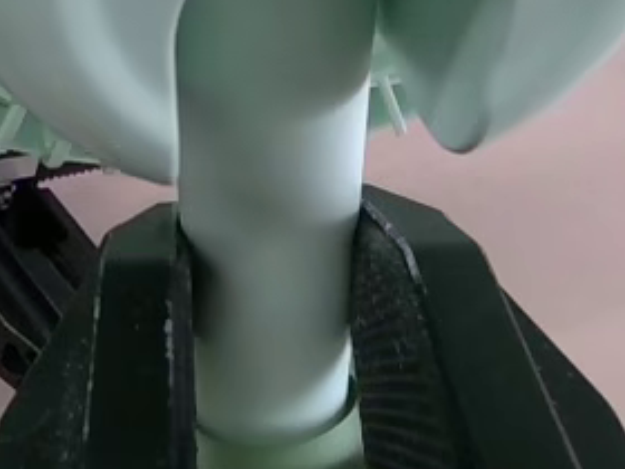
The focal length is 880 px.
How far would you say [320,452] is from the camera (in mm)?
101

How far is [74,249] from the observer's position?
201 mm

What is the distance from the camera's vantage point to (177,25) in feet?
0.205

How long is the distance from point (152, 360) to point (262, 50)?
0.025 meters

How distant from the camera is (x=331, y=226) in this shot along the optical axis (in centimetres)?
8.4

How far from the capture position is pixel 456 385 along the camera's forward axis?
2.60 inches

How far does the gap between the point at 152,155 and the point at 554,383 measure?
1.34 inches

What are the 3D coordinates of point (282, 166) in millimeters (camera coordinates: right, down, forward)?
(-3, -6, 76)

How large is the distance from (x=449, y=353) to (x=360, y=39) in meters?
0.025

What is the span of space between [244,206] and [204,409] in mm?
29

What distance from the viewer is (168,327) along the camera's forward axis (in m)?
0.069

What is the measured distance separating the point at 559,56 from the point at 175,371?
0.117 feet

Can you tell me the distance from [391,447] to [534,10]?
3.8cm

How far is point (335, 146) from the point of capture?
7.7 cm

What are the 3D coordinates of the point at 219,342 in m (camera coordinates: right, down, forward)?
(-0.010, 0.011, 0.091)

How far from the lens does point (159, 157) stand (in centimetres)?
6.4

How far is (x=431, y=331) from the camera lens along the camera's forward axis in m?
0.069

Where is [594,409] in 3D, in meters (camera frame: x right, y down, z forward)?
(0.020, 0.012, 0.068)
